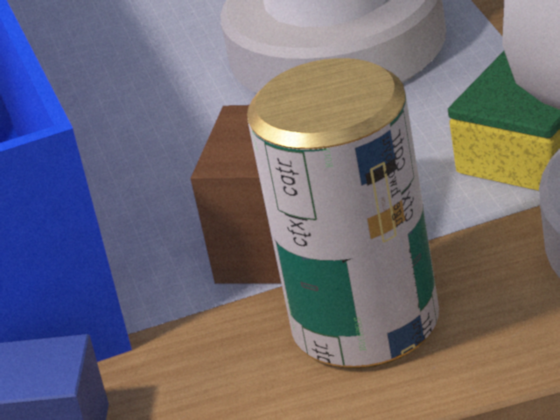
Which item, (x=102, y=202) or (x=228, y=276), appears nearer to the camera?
(x=228, y=276)

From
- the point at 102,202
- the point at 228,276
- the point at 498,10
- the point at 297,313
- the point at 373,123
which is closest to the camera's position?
the point at 373,123

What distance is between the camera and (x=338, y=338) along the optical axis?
855 mm

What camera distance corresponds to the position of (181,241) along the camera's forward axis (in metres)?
0.970

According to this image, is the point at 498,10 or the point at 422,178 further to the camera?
the point at 498,10

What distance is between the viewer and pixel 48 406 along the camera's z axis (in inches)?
32.42

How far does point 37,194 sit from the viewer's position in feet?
2.785

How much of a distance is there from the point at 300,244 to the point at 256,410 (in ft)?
0.254

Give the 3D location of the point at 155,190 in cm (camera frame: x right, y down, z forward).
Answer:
(-6.3, -1.0, 101.2)

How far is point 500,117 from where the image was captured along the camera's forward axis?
942mm

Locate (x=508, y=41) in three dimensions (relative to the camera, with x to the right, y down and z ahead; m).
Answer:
(0.098, -0.072, 0.854)

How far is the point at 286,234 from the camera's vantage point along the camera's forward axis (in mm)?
836

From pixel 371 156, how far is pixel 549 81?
9.5cm

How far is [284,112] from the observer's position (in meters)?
0.817

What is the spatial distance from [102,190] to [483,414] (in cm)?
27.3

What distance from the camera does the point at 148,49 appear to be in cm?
113.4

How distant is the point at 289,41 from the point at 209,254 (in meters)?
0.163
